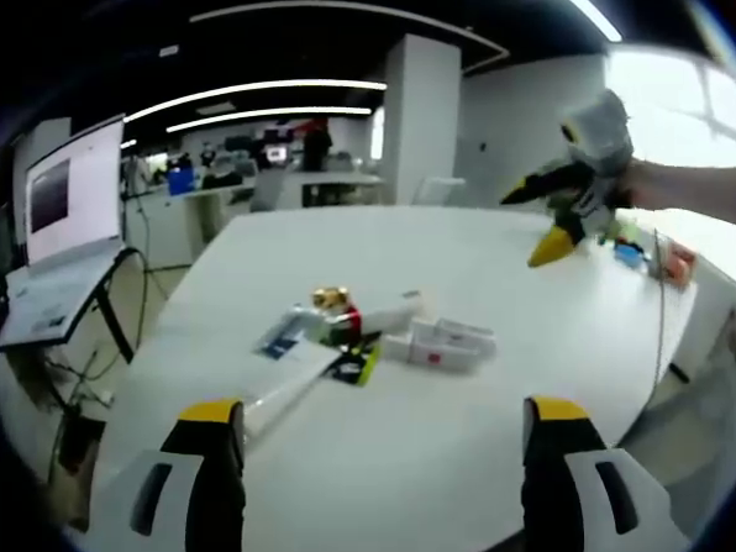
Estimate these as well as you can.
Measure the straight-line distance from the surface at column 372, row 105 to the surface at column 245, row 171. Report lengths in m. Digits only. 3.52
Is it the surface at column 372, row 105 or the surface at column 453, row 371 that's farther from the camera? surface at column 372, row 105
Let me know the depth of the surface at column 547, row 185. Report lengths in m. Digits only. 0.24
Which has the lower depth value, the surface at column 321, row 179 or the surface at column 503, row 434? surface at column 503, row 434
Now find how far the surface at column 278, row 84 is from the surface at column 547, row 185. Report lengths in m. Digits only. 5.27
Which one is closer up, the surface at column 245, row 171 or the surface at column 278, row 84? surface at column 245, row 171
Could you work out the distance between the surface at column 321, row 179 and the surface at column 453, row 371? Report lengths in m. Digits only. 2.58
